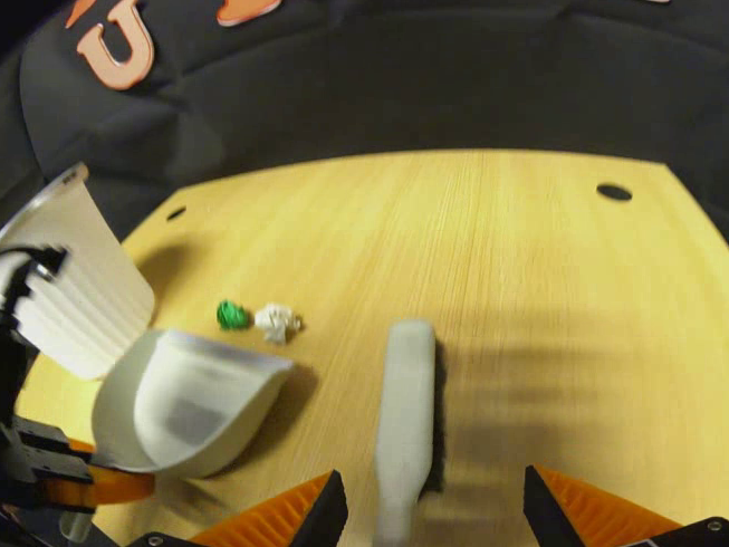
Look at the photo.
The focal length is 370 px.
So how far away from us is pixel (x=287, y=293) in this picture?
37 cm
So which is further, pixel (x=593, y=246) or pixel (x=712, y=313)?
pixel (x=593, y=246)
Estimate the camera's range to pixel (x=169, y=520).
20 cm
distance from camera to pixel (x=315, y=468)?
22 cm
